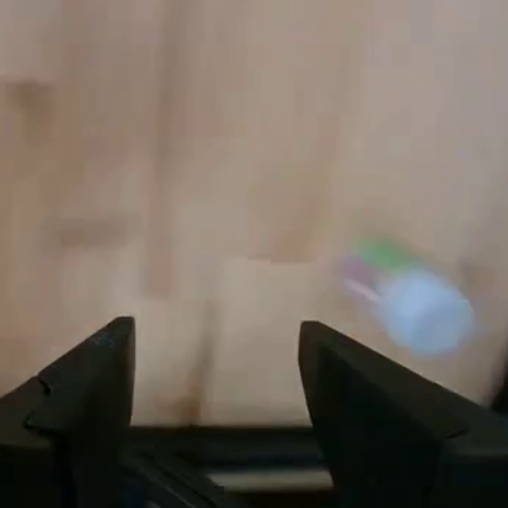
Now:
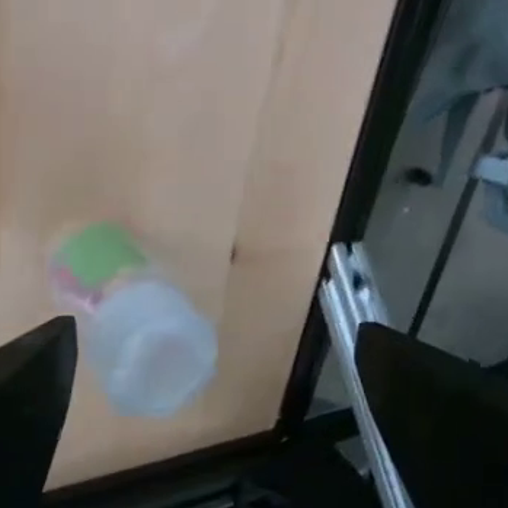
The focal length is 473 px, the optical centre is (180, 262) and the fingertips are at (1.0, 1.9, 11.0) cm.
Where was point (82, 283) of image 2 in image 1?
[373, 271]
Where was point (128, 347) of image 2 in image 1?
[412, 309]
